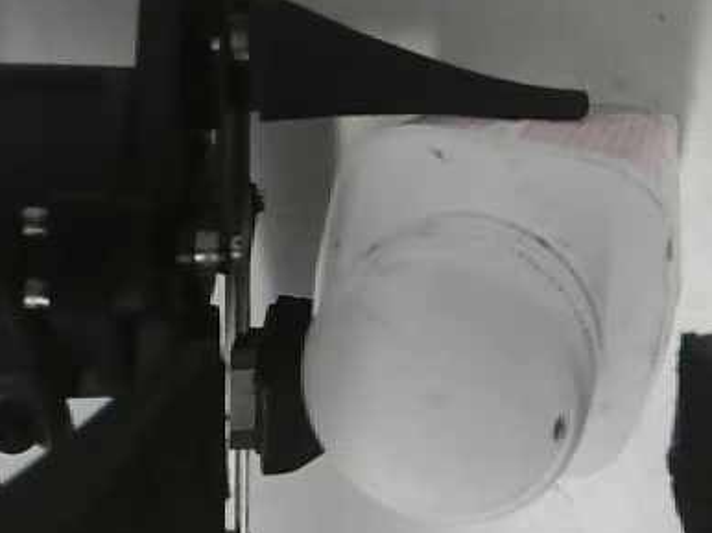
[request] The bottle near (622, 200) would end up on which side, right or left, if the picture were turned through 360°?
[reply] right
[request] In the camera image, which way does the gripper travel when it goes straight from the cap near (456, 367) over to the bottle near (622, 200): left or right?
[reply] right
